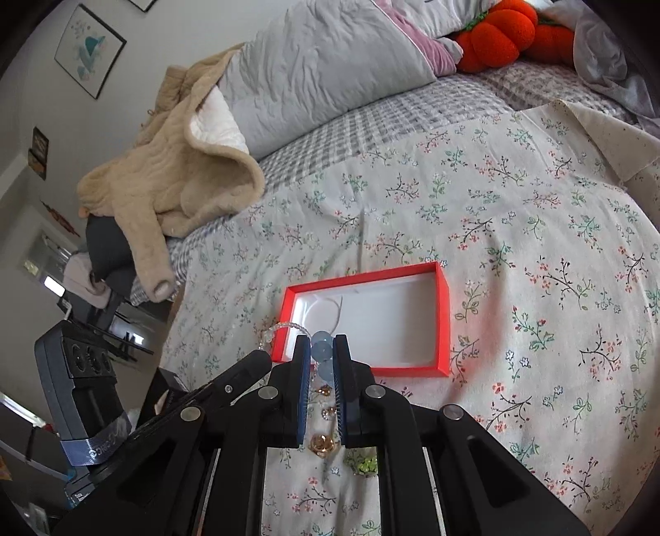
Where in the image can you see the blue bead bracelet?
(322, 355)

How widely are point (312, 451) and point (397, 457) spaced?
24.6 cm

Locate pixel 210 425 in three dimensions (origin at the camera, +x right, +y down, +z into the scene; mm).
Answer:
(-34, 45, 63)

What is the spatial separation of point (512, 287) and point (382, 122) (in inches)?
17.02

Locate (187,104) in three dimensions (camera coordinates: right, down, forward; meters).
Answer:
(-0.549, -0.711, 0.740)

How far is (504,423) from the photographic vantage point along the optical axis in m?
0.149

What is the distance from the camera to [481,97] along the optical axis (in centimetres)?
33.4

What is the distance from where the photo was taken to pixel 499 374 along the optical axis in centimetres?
17.1

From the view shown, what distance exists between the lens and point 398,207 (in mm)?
370

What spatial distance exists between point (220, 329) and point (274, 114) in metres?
0.596

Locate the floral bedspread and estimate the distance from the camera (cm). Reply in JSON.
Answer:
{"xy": [516, 248], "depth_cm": 21.2}

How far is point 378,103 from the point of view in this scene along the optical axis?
1.800ft

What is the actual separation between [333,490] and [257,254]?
46.3 centimetres

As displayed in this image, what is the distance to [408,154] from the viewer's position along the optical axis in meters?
0.361

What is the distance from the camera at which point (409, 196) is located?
367 millimetres

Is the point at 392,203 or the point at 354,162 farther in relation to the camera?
the point at 354,162

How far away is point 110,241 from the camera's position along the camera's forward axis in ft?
3.125

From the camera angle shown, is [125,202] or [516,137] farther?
[125,202]

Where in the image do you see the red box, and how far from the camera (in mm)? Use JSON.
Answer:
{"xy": [441, 326], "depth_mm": 188}

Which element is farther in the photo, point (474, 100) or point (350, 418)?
point (474, 100)
